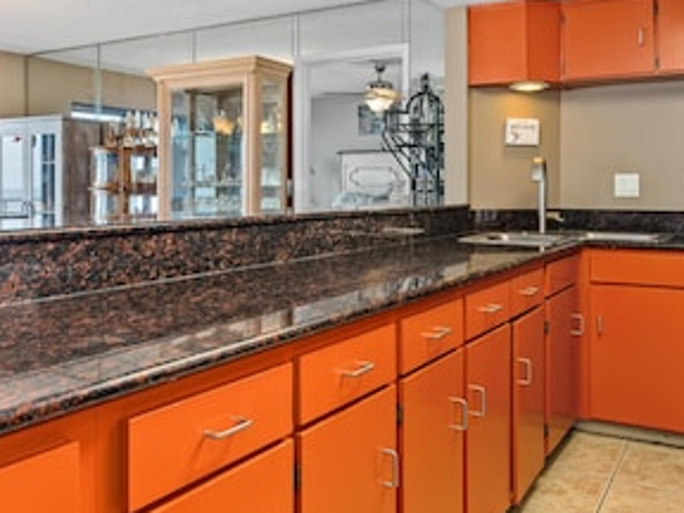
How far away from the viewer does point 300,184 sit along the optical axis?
4865 millimetres

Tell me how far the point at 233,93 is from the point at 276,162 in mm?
626

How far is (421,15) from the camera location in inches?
169

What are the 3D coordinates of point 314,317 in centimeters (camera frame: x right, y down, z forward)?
(-5, 11, 133)

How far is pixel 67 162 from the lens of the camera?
5735mm

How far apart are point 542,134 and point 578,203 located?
448 mm

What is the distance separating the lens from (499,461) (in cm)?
230

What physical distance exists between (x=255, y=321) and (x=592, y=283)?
2.33 metres

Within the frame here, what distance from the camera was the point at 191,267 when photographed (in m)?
1.91

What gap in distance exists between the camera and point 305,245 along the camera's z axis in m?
2.36

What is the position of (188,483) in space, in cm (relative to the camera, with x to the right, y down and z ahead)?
(-23, 33, 107)

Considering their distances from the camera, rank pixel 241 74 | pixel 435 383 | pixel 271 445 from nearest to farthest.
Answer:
pixel 271 445, pixel 435 383, pixel 241 74

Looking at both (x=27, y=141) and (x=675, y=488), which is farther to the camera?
(x=27, y=141)

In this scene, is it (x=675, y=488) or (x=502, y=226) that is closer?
(x=675, y=488)

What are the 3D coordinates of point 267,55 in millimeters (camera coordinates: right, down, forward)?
(-547, -1481, 4999)

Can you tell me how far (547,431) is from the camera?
283 centimetres

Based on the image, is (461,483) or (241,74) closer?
(461,483)

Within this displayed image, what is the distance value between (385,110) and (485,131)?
1216 millimetres

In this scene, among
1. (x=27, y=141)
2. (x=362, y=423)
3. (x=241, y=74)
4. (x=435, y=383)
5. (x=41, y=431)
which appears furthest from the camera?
(x=27, y=141)

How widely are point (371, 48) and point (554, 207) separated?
1641mm

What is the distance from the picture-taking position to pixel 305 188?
16.0 ft

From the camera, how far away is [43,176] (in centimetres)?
580

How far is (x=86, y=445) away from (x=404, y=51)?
3877 millimetres
